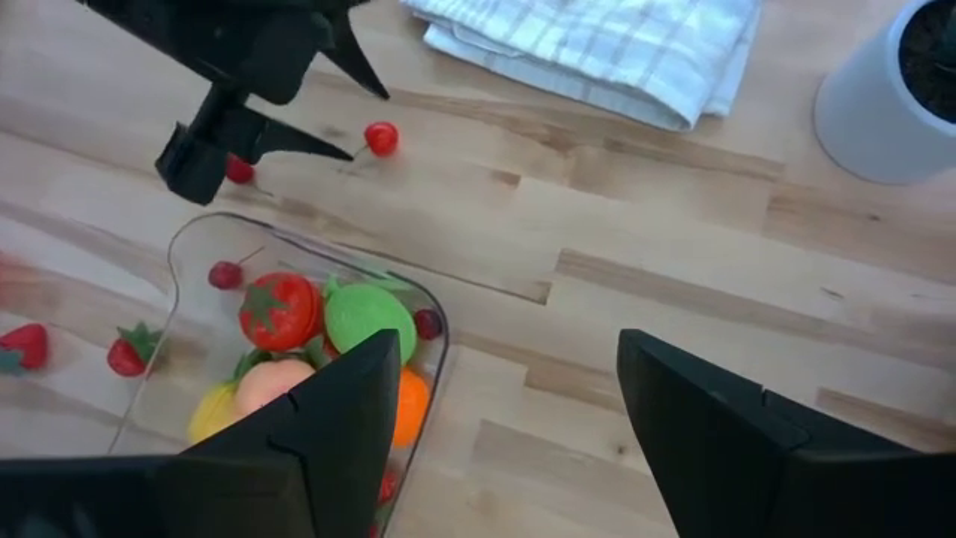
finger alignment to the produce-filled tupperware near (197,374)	Left 222 mm, down 150 mm.
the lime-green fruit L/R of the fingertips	Left.
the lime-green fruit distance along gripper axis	187 mm.
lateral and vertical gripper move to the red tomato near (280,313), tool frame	Left 136 mm, down 82 mm.
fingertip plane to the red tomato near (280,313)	186 mm.
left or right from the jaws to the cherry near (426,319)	Left.
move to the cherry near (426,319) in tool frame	Left 45 mm, down 98 mm, forward 211 mm.
